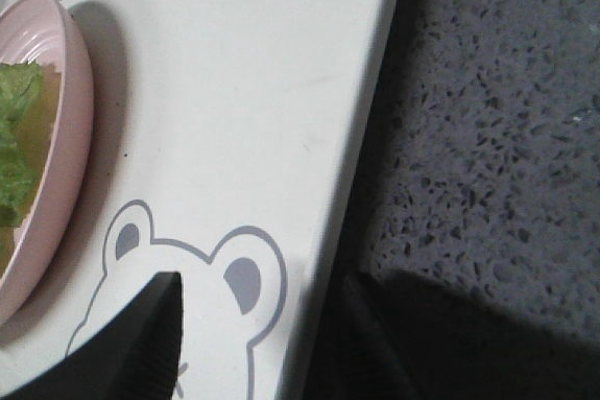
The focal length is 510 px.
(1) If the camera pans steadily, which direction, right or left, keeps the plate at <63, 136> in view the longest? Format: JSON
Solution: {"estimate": "left"}
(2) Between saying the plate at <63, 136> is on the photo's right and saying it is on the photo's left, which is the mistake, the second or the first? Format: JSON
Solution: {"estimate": "the first"}
